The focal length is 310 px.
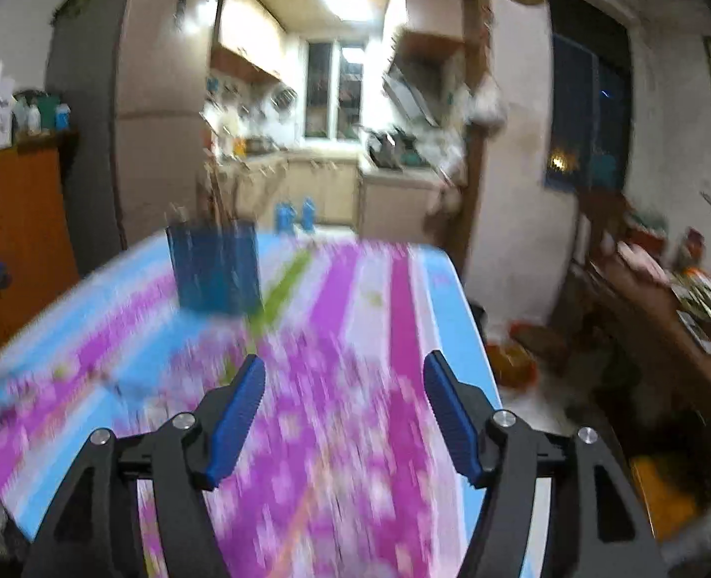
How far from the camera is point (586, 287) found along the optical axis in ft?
4.652

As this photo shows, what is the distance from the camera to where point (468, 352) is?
1.321ft

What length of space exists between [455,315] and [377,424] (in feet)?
0.838

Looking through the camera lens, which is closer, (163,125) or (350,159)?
(163,125)

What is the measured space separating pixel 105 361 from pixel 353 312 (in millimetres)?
383

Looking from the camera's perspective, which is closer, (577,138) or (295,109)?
(577,138)

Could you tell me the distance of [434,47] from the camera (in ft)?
4.795

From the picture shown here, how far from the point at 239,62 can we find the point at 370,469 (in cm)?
276.5

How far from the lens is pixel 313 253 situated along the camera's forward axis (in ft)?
2.191

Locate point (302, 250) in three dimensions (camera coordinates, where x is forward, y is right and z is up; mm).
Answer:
(676, -119, 86)

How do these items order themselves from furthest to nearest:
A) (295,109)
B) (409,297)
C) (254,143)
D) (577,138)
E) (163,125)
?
(295,109) > (254,143) > (577,138) > (163,125) > (409,297)

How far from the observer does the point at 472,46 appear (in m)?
1.130

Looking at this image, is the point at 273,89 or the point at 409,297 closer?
the point at 409,297

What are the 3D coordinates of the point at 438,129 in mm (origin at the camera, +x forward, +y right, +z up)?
(2042, 639, 1202)

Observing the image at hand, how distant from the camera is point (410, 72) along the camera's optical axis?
1837 mm

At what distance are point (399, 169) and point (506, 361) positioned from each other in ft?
4.020

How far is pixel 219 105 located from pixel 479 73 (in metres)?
2.247

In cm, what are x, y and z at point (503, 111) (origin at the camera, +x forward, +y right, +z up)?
(114.6, 70.3, 82.9)

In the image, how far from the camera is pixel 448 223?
170.9cm

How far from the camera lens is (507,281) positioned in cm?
158.9

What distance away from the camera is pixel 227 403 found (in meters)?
0.083

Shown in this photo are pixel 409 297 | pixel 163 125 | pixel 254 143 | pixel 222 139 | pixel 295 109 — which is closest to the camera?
pixel 409 297

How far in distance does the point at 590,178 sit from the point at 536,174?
513 mm
